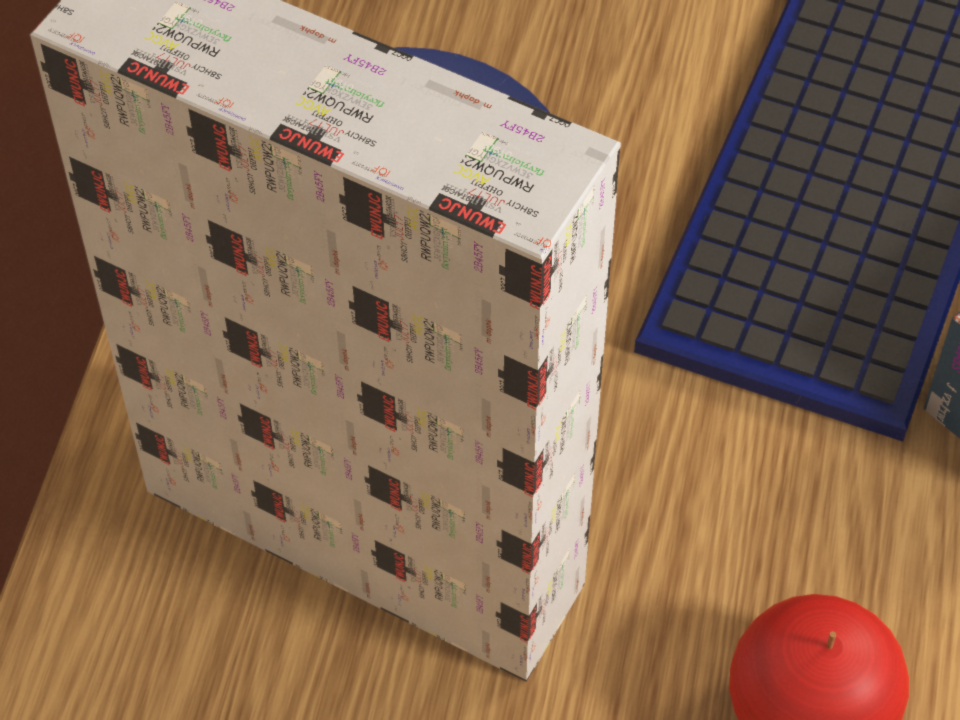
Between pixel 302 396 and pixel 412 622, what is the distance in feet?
0.498

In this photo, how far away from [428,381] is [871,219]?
1.143 ft

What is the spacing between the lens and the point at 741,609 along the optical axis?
92.6 centimetres

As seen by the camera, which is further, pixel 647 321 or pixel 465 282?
pixel 647 321

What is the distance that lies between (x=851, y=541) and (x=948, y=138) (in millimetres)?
230

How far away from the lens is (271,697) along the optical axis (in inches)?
35.55

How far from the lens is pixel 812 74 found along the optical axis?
108.0 centimetres

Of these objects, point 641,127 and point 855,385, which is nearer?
point 855,385

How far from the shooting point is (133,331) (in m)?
0.842

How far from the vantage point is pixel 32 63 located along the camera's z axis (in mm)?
2257

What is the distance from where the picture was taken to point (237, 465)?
0.888 m

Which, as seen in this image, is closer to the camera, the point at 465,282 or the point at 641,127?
the point at 465,282

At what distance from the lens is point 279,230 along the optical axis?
0.726 meters

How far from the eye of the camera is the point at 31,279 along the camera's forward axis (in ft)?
6.886

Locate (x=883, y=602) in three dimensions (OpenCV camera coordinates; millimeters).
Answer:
(175, 105, 928)

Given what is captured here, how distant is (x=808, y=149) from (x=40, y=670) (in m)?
0.442

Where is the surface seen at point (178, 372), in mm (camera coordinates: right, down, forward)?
(-120, 5, 850)

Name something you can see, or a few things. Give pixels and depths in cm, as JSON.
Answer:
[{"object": "box", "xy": [346, 302], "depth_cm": 74.0}]
